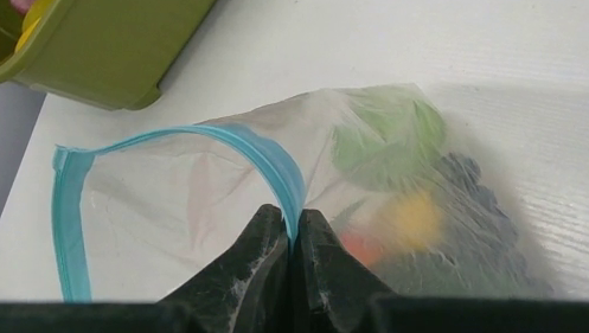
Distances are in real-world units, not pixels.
point-to-point distance the spot at (x=403, y=7)–the spot at (x=24, y=10) - 42.8 cm
less depth (the spot at (x=403, y=7) vs the spot at (x=186, y=77)) - the spot at (x=403, y=7)
the spot at (x=514, y=207) or the spot at (x=24, y=10) farther away - the spot at (x=24, y=10)
